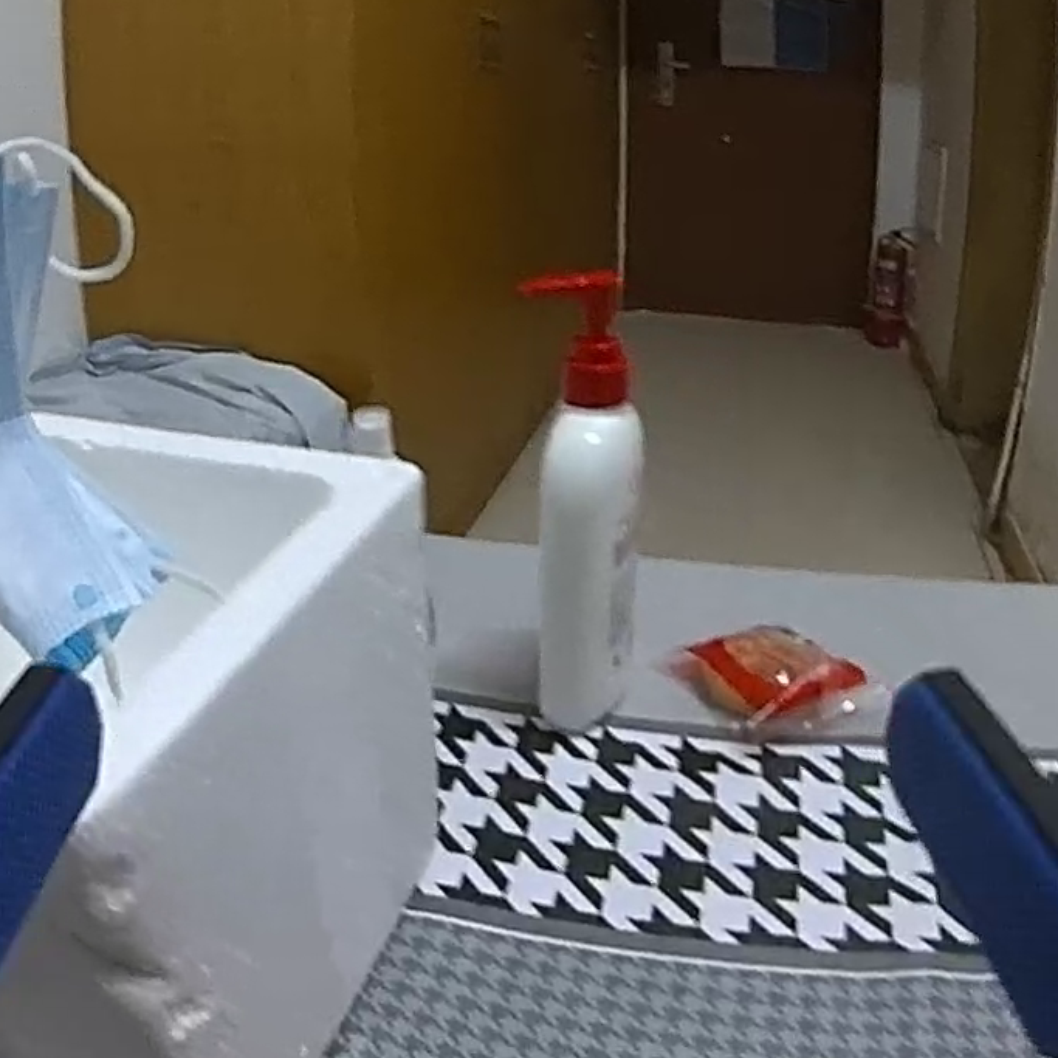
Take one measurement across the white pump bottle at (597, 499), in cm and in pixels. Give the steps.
True size ≈ 4.2 cm
Edges: (540, 502), (640, 498)
Size in pixels = √((640 - 540)² + (502 - 498)²) = 100 px
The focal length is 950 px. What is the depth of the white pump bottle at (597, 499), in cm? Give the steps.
Distance from the camera = focal length × true size / size in pixels = 950 × 4.2 / 100 = 39.9 cm
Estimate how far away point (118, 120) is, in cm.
152.7
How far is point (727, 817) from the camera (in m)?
0.352
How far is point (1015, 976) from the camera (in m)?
0.070
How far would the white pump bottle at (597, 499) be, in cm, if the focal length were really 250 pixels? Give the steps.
Distance from the camera = focal length × true size / size in pixels = 250 × 4.2 / 100 = 10.5 cm
